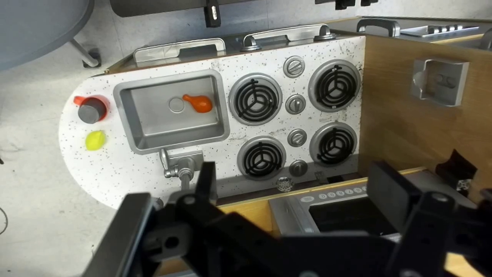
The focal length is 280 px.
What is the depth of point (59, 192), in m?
1.340
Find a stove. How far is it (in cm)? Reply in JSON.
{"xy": [295, 120], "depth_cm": 70.6}
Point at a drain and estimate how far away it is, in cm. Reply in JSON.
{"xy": [176, 104], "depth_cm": 74.4}
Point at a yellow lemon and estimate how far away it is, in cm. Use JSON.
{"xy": [95, 140], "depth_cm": 69.3}
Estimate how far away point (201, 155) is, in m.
0.709
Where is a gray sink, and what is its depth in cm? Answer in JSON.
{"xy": [157, 119], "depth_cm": 75.6}
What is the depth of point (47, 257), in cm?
147.7
